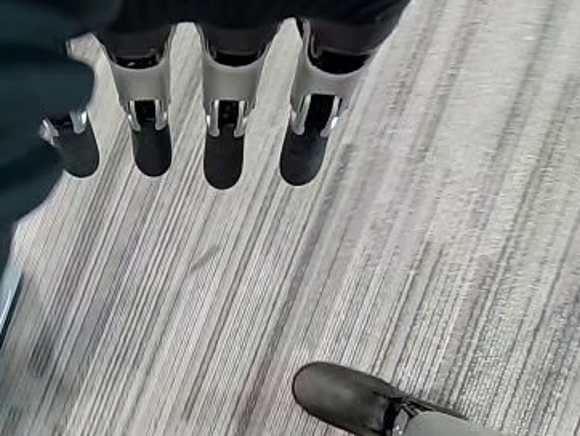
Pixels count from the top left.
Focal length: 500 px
The picture puts the spot at x=191, y=270 at a depth of 23.4 inches.
The picture puts the spot at x=127, y=18 at a depth of 3.3 inches.
The picture puts the spot at x=74, y=188 at a depth of 24.8 inches.
The picture puts the spot at x=326, y=167 at a depth of 24.5 inches.
The picture puts the spot at x=409, y=71 at a depth of 25.7 inches.
The picture puts the spot at x=297, y=297 at a depth of 23.0 inches.
The spot at x=468, y=289 sits 23.3 inches from the camera.
